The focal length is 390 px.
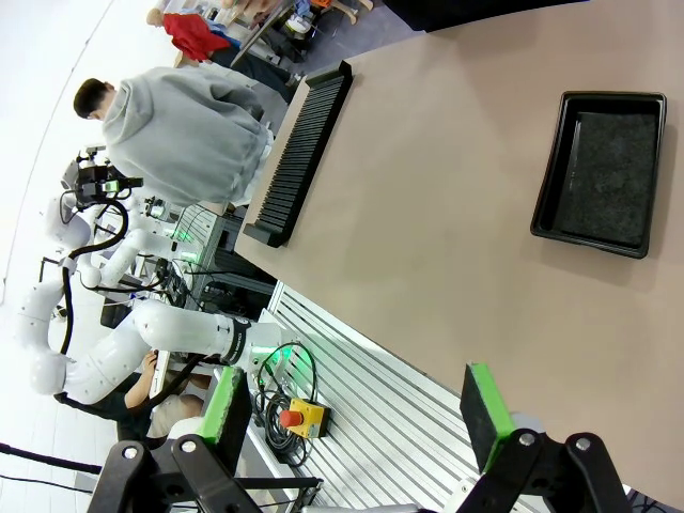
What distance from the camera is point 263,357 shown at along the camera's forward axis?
99.2 centimetres

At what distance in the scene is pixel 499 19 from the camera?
0.53 m

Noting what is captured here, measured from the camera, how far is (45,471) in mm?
1932

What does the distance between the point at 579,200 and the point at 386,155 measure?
0.38 meters

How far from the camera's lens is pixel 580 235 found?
0.35m

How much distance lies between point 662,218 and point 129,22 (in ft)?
16.71

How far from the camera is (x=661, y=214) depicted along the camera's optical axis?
0.29 meters

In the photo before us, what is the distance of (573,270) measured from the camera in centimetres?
36.1

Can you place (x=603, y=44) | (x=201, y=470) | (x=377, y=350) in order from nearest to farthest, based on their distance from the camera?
(x=201, y=470), (x=603, y=44), (x=377, y=350)

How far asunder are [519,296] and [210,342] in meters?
0.77

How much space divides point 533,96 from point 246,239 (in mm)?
843

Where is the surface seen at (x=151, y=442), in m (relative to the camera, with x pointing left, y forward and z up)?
(1.281, 2.139, -1.194)

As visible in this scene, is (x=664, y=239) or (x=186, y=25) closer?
(x=664, y=239)

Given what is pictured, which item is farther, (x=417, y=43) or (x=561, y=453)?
(x=417, y=43)

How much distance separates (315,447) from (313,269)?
42.5 centimetres

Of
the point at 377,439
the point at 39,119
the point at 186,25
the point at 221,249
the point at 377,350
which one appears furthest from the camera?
the point at 39,119

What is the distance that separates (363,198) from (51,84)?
4.65 metres

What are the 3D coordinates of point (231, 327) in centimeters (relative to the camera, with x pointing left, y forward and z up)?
(29.4, 96.9, -16.8)

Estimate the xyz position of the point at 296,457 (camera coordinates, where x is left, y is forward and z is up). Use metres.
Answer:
(0.116, 0.863, -0.481)

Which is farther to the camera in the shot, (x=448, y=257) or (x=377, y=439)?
(x=377, y=439)

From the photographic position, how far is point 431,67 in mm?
642

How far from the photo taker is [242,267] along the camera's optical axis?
2.23 meters

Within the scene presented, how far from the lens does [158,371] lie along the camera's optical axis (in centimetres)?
197.1
